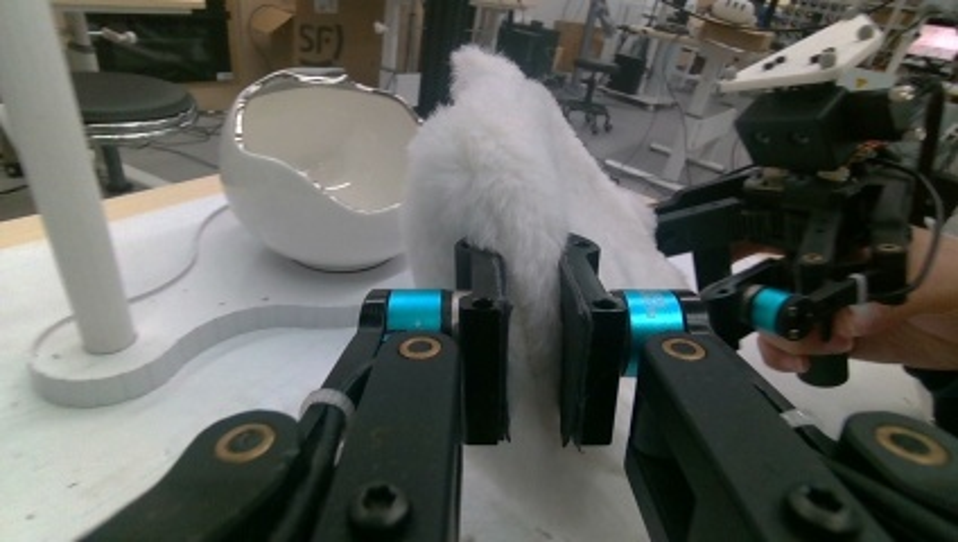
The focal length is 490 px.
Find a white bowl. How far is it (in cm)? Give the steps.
Position in the image: (317, 129)
Edge pixels: (301, 264), (328, 71)
Apparent size = √((328 − 301)² + (264 − 71)²) = 195 px
Real size ≈ 11.9 cm
Distance = focal length × real size / apparent size = 490 × 11.9 / 195 = 29.9 cm
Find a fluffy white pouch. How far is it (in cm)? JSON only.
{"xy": [509, 186], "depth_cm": 10.7}
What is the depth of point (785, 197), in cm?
21.4
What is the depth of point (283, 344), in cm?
26.5
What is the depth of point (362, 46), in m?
2.412
